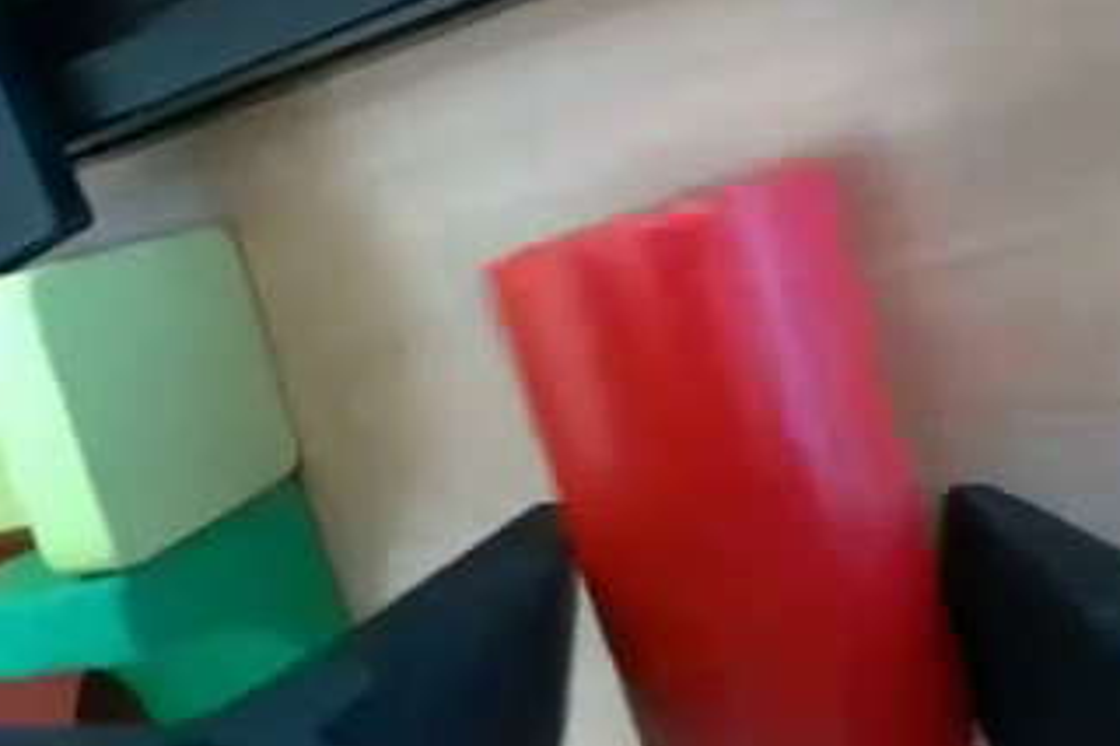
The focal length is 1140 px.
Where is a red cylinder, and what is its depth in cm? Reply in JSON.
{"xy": [687, 316], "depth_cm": 8.8}
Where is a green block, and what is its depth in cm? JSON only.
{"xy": [197, 621], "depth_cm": 11.2}
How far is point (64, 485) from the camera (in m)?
0.103
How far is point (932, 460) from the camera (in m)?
0.106
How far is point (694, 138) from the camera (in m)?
0.106
